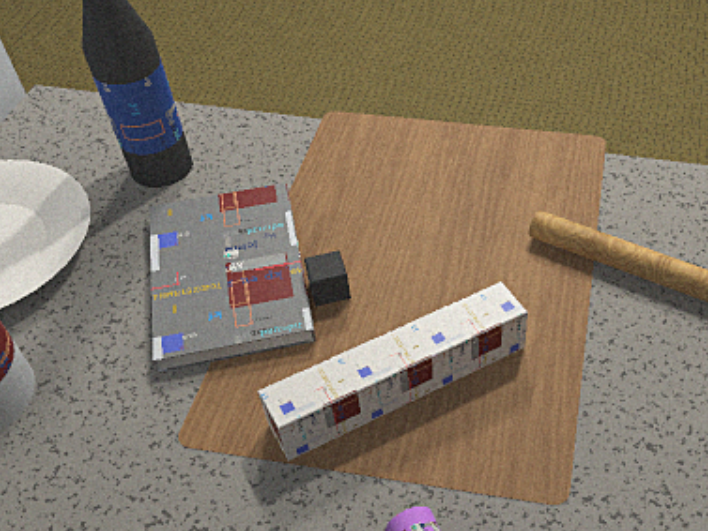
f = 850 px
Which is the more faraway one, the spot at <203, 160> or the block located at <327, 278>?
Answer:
The spot at <203, 160>
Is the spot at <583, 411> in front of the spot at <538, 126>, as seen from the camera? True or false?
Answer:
True
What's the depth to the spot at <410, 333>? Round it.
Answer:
63 centimetres
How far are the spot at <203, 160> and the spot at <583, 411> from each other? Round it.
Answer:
46 centimetres
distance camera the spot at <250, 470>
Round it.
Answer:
61 centimetres
